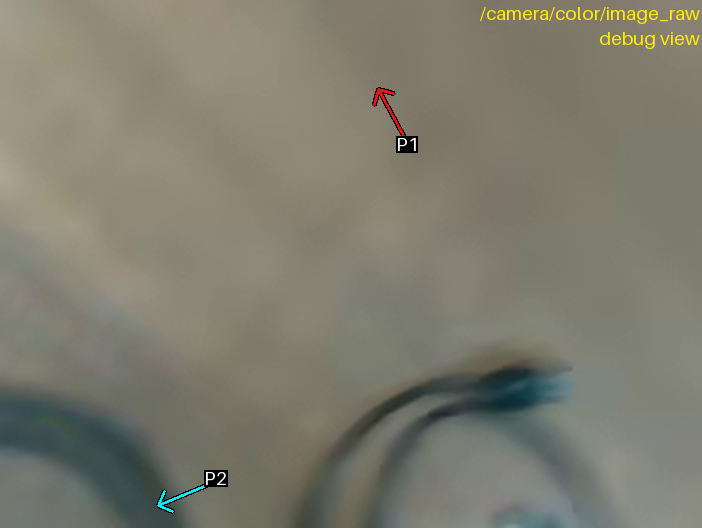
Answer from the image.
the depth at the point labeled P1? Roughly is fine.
Maybe 280 mm.

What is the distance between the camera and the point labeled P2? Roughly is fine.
It's about 248 mm away.

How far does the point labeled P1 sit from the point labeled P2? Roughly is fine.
Looks like 128 mm.

